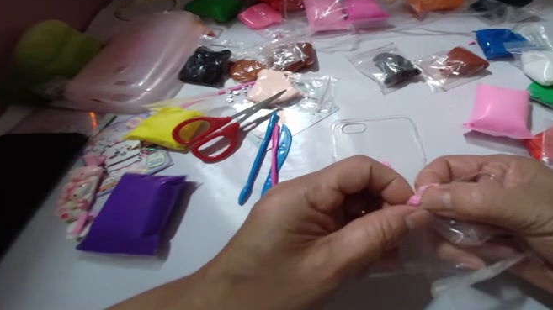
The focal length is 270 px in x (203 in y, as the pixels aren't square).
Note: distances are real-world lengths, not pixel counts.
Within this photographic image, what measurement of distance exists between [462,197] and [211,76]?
0.925ft

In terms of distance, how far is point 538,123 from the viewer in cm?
17.9

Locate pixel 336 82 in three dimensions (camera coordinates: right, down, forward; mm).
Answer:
(58, -98, 263)

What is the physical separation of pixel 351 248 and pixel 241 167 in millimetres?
157

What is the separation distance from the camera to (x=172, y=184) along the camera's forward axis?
0.819 ft

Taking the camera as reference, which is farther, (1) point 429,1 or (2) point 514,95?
(1) point 429,1

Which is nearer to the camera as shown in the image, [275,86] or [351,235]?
[351,235]

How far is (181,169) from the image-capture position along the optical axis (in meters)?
0.274

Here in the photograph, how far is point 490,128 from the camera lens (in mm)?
177

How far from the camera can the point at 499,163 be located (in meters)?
0.121

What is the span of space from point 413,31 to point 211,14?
0.258m

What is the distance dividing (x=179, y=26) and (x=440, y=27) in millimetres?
311

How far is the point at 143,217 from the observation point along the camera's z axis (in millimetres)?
241

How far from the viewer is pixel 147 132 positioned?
0.280 metres

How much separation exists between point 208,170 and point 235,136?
42 millimetres

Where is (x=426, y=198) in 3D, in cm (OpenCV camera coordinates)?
(7.1, 3.0, 12.2)

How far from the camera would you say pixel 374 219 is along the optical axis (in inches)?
4.93

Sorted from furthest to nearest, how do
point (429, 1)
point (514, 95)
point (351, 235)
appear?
point (429, 1) → point (514, 95) → point (351, 235)

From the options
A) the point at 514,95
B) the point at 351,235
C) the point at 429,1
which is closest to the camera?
the point at 351,235

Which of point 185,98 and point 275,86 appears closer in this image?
point 275,86

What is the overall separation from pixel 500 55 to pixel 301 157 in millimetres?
248

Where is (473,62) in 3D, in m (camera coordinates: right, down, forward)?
(0.190, -0.119, 0.207)

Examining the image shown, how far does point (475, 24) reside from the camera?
0.794ft
